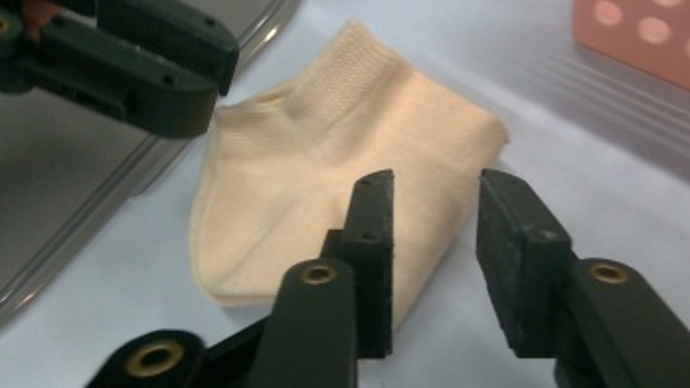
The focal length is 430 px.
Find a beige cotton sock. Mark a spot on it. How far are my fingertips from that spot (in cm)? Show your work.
Where the fingertips would meet: pixel (435, 216), depth ≈ 11.2 cm
Beige cotton sock: pixel (360, 119), depth ≈ 15.0 cm
Forward = object depth - fingertip depth = 15.0 - 11.2 = 3.8 cm
Right of the fingertips ≈ -2.3 cm
Down from the fingertips ≈ -3.1 cm
Distance = sqrt(forward^2 + right^2 + down^2) = sqrt(3.8^2 + (-2.3)^2 + (-3.1)^2) = 5.4 cm
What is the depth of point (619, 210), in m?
0.134
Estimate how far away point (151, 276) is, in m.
0.167
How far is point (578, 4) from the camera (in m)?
0.143
